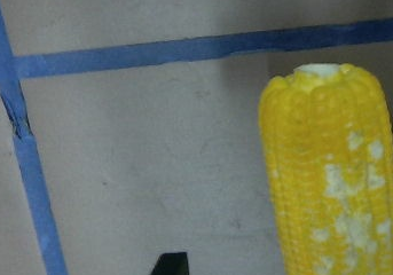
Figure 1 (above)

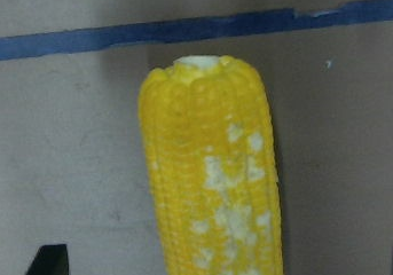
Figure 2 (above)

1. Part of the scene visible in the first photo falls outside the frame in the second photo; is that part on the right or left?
left
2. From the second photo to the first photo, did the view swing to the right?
no
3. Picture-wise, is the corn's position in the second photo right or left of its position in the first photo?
left
